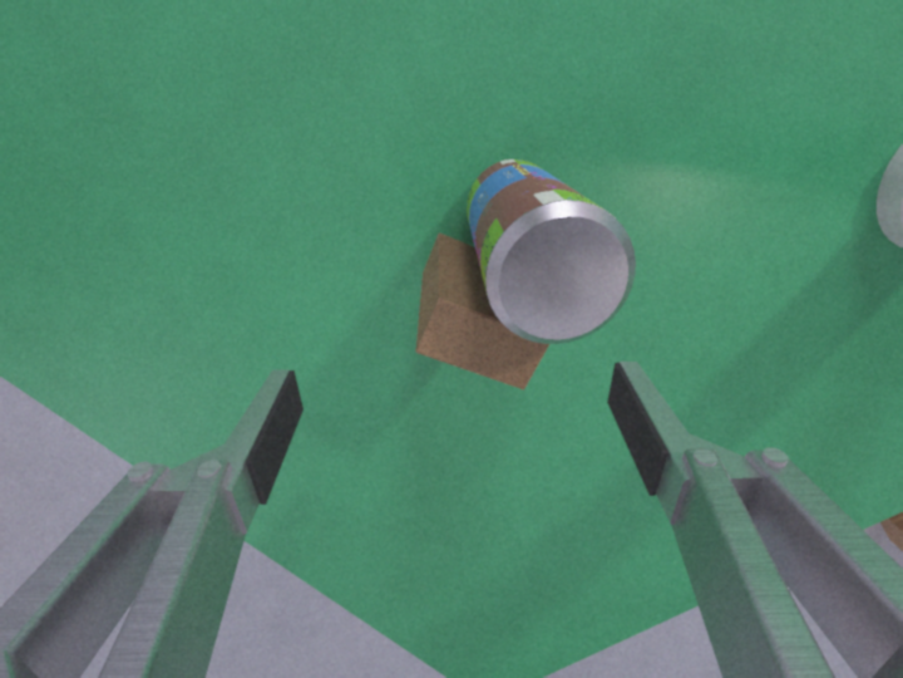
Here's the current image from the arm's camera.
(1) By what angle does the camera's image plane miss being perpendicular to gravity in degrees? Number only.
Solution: 27
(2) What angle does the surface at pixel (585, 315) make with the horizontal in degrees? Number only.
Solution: 0
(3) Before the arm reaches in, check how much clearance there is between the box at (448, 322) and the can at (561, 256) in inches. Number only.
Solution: 0.2
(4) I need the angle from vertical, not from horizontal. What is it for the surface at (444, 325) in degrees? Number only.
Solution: 90
